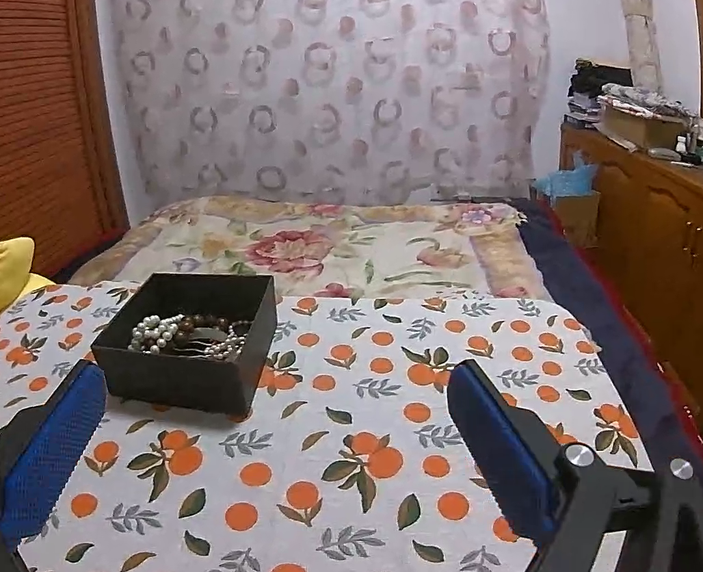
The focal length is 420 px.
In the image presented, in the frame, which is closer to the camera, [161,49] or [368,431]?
[368,431]

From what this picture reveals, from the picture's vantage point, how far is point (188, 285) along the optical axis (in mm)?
395

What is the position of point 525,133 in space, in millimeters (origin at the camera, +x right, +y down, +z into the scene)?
(948, -769, 1992)

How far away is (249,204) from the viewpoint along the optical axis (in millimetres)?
1527

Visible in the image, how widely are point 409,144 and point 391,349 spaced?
6.222 feet

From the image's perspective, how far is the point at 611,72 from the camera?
5.270ft

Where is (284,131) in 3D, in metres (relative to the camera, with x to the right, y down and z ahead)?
(-0.336, -0.803, 2.066)

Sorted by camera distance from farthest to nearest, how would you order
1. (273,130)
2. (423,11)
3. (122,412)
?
(273,130)
(423,11)
(122,412)

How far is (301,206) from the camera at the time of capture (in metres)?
1.543

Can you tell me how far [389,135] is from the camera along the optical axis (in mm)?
2075

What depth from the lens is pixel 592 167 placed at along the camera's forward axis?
5.547 feet

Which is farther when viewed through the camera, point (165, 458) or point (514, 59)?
point (514, 59)

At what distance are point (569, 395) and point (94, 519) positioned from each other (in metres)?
0.372

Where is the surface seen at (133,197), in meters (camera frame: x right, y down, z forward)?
(-1.291, -0.519, 2.227)

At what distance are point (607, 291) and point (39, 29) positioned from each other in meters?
1.742

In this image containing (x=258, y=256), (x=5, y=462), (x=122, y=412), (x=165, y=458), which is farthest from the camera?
(x=258, y=256)

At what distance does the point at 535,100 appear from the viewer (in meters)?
1.908

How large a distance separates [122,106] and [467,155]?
1.935 m

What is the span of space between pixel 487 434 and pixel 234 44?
2.232 metres

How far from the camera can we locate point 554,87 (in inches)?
75.03

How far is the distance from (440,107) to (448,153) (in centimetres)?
24.7

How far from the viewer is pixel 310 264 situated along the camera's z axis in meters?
1.162

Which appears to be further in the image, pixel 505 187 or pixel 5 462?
pixel 505 187
